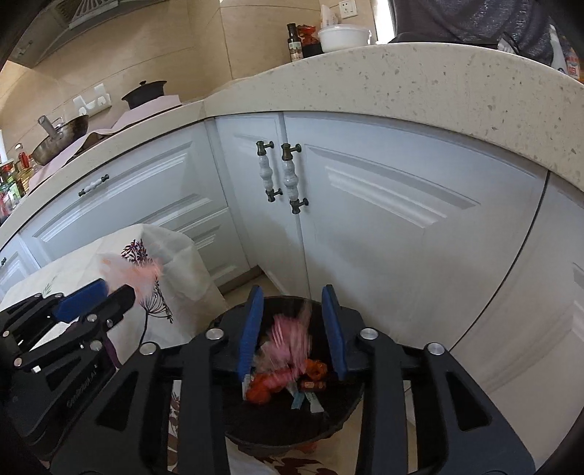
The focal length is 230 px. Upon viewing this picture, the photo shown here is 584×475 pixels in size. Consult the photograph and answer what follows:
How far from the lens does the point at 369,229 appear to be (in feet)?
0.906

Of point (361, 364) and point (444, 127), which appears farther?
point (444, 127)

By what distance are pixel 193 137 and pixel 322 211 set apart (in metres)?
0.504

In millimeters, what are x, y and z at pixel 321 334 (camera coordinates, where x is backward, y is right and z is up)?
(-386, 53, -183)

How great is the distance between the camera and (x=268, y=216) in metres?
0.572

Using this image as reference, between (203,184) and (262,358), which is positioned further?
(203,184)

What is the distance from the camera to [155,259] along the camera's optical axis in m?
0.357

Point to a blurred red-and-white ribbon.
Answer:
(288, 340)

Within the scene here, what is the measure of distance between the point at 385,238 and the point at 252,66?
75.8 centimetres

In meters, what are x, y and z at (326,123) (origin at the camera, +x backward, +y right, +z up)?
(-0.247, 0.041, 0.136)

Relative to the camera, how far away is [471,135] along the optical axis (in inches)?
3.90

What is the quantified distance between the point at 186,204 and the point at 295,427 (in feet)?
2.275

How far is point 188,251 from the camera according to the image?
47.8cm

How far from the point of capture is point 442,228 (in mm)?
181

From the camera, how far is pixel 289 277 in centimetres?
65.7

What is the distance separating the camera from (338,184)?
0.955 feet

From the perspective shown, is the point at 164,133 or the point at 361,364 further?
the point at 164,133

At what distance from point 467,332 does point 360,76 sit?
28.8 cm
